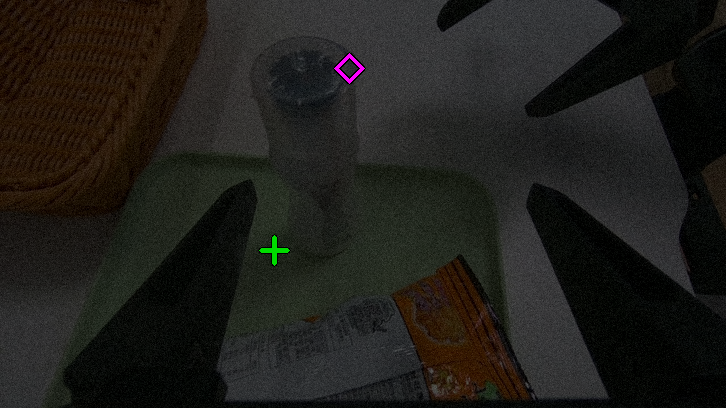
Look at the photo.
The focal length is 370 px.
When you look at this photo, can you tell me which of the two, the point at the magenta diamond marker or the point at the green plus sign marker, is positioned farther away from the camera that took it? The point at the green plus sign marker.
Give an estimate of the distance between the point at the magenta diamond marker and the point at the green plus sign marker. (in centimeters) 15.8 cm.
